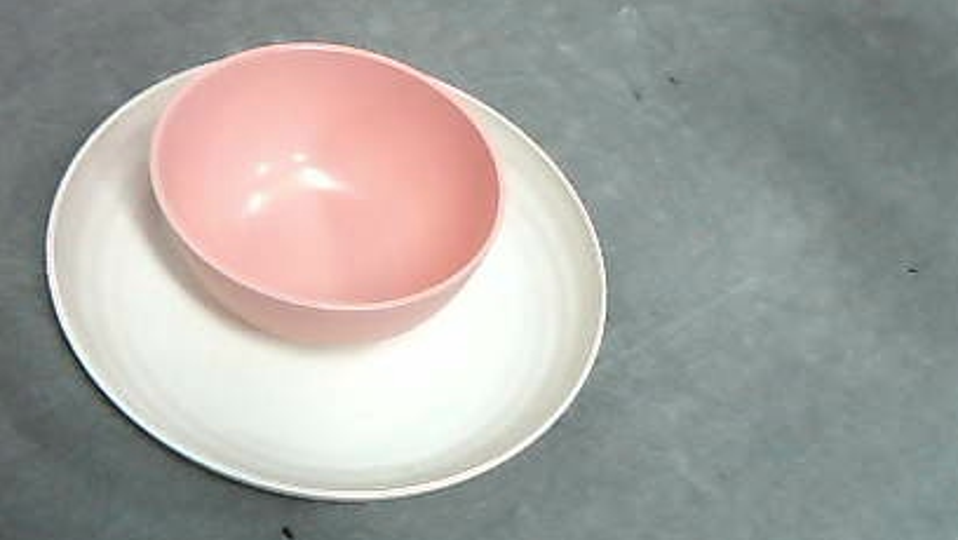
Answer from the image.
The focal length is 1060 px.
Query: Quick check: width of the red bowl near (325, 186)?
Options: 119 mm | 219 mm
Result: 119 mm
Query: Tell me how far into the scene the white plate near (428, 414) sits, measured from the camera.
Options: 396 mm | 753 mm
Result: 396 mm
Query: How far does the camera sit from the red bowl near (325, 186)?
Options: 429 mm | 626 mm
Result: 429 mm
